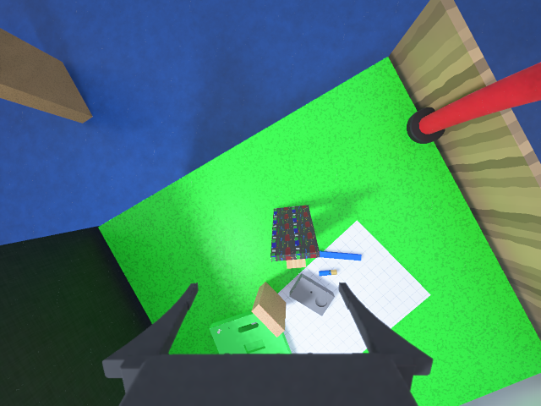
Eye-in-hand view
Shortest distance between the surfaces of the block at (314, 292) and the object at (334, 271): 2.2 cm
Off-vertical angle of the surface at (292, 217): 22 degrees
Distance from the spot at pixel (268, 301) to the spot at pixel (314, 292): 13.6 cm
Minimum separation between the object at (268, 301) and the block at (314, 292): 3.0 cm
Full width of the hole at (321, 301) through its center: 3.3 cm
